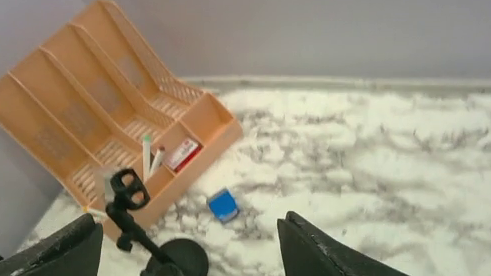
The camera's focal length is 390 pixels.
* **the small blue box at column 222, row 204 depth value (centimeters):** 66.8
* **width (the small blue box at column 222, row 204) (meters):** 0.044
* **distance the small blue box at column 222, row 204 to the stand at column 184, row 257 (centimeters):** 10.9
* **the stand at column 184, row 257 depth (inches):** 25.0
